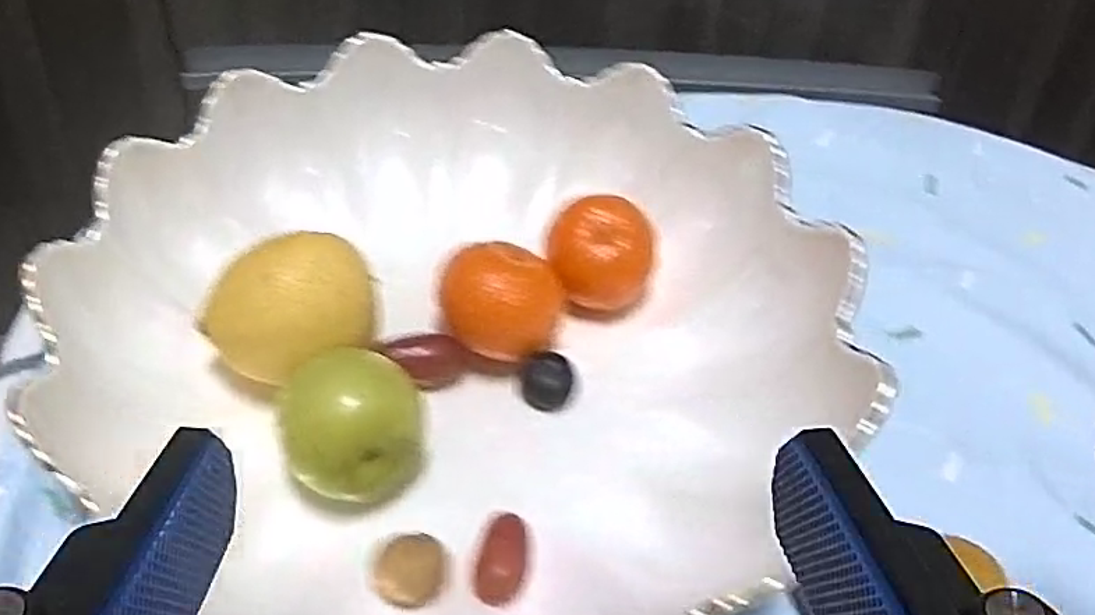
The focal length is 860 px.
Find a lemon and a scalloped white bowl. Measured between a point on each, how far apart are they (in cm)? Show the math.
Lemon: at (292, 296), depth ≈ 27.5 cm
Scalloped white bowl: at (640, 490), depth ≈ 27.7 cm
Gap in the image plane ≈ 13.3 cm
Depth gap = 27.7 − 27.5 = 0.2 cm
Straight-line distance = √(gap in the image plane² + depth gap²) = √(13.3² + 0.2²) = 13.3 cm
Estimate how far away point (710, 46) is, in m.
0.59
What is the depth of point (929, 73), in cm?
59.9
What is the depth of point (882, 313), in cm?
35.0
